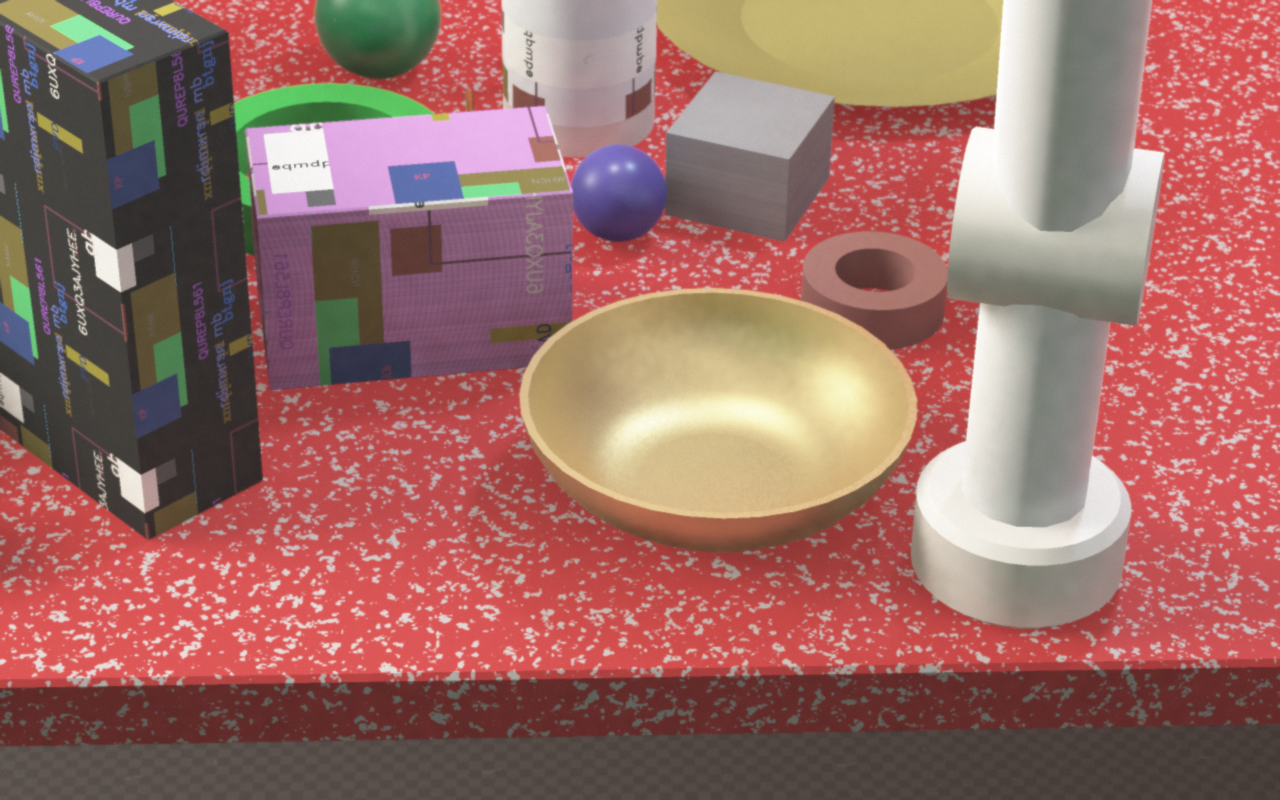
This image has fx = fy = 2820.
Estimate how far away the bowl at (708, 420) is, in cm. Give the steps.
Actual span ~ 13.8 cm
Endpoints: (523, 420), (915, 420)
Apparent span = 915 - 523 = 392 px
Distance = focal length * actual span / apparent span = 2820 * 13.8 / 392 = 99.3 cm
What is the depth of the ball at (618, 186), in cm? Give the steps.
Actual span ~ 3.9 cm
Endpoints: (618, 145), (618, 241)
Apparent span = 241 - 145 = 96 px
Distance = focal length * actual span / apparent span = 2820 * 3.9 / 96 = 114.6 cm
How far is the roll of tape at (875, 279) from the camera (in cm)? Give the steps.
Actual span ~ 6.0 cm
Endpoints: (816, 246), (943, 317)
Apparent span = sqrt((943 - 816)**2 + (317 - 246)**2) = 145 px
Distance = focal length * actual span / apparent span = 2820 * 6.0 / 145 = 116.7 cm
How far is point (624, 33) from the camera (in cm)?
119.2
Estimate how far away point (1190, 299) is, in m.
1.135
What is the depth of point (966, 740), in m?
1.997
